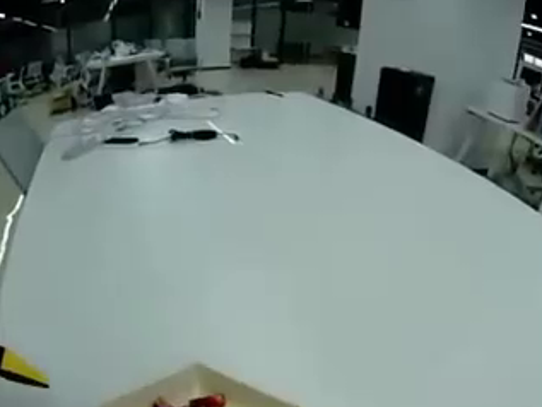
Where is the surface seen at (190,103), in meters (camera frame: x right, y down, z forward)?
(-0.340, -0.437, 1.487)

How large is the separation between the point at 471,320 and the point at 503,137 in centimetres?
292.6

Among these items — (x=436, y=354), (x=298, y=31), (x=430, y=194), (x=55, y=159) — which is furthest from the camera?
(x=298, y=31)

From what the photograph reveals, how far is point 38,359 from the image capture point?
1.146 ft

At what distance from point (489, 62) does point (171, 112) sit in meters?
2.549

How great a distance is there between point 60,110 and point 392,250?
18.186ft

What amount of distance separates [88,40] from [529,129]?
6.179 meters

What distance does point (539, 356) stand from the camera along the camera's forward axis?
37.3 cm

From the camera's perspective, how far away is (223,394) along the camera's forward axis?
31.9 cm

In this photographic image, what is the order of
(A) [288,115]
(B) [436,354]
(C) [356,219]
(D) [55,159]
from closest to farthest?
(B) [436,354] < (C) [356,219] < (D) [55,159] < (A) [288,115]

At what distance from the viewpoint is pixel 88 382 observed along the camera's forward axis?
1.087 ft

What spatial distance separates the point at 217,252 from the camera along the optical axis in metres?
0.556

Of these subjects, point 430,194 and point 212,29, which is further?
point 212,29

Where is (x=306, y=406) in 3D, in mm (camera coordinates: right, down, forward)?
(36, 204, 323)

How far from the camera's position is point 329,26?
565.8cm

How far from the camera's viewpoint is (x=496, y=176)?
98.27 inches

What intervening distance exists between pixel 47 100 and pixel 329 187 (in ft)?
19.305

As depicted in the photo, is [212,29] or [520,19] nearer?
[520,19]

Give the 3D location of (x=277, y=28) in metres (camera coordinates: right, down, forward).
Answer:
(0.083, -3.174, 5.957)

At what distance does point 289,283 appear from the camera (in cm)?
49.8

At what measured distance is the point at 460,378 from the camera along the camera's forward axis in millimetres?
350

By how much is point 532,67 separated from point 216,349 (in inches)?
250.66

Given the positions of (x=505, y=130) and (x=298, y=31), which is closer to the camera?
(x=505, y=130)
